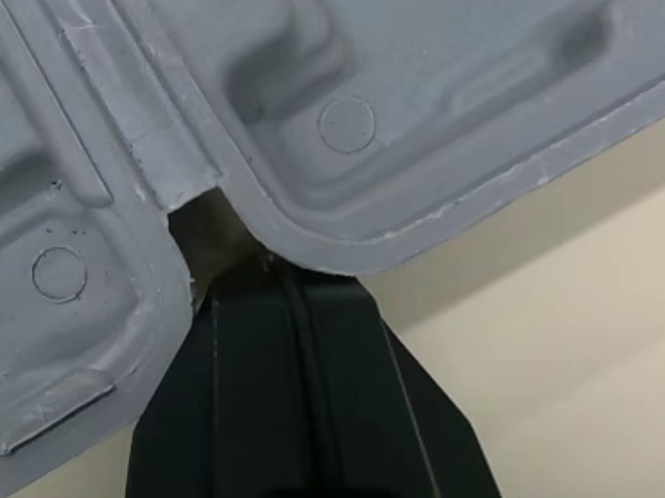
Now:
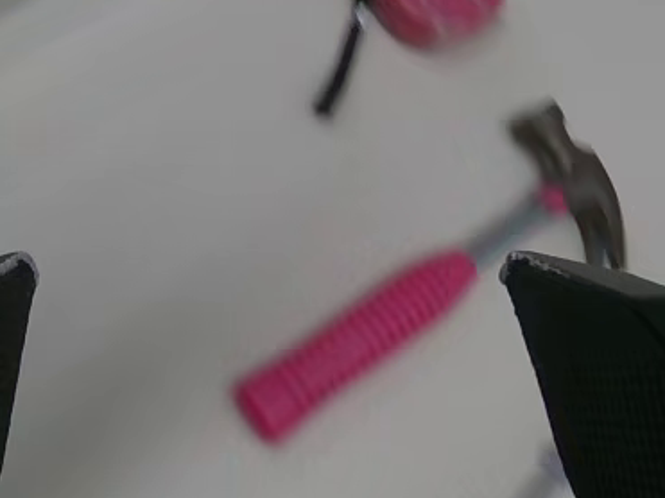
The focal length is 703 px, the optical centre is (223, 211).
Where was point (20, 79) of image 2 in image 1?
out of view
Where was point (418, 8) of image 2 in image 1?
out of view
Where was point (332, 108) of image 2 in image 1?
out of view
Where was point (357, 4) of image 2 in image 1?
out of view
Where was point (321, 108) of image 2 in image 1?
out of view
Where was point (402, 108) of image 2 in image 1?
out of view
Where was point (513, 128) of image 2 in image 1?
out of view
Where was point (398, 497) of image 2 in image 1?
out of view
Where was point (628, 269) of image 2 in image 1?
out of view
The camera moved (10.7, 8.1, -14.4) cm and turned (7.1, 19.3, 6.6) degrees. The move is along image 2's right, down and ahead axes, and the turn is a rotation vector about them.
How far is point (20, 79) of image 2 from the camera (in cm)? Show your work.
Match in image 1: out of view, so can't triangulate
Depth by eye ≈ 25.2 cm
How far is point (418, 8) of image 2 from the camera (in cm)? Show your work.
Match in image 1: out of view, so can't triangulate
Depth by eye ≈ 28.6 cm
